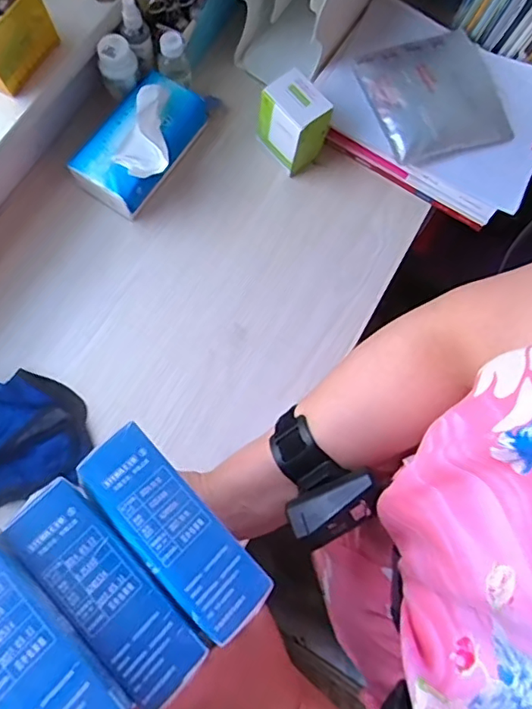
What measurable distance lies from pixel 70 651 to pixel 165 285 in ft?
1.67

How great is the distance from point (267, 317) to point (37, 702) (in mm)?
519

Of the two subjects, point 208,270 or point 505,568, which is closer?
point 505,568

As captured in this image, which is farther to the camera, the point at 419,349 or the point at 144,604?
the point at 419,349

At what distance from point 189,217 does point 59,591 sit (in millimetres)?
542

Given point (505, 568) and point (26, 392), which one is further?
point (26, 392)

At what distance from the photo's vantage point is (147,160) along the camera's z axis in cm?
65.1

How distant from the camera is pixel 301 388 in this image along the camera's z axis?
2.307 feet

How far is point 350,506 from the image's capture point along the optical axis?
40.5 centimetres

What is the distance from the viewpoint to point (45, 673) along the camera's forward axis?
0.25m

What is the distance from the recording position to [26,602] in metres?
0.26

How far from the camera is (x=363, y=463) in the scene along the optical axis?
0.42 meters

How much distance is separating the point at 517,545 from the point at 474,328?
0.14m

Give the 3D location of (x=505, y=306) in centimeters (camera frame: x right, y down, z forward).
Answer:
(14.3, -3.0, 33.0)

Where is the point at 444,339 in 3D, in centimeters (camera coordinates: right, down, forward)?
(12.1, -1.2, 37.5)

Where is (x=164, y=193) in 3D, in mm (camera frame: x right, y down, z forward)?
(-139, -222, 723)

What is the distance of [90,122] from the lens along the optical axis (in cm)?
74.4

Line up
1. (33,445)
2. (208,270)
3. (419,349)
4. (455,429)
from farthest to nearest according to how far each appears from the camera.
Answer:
(208,270) → (33,445) → (419,349) → (455,429)

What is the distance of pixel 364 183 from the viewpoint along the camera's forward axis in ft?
2.51

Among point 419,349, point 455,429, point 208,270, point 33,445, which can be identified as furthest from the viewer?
point 208,270

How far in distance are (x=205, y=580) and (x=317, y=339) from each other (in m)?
0.46

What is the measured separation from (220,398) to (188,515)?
40.4 centimetres

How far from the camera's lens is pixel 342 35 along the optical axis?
0.84 m
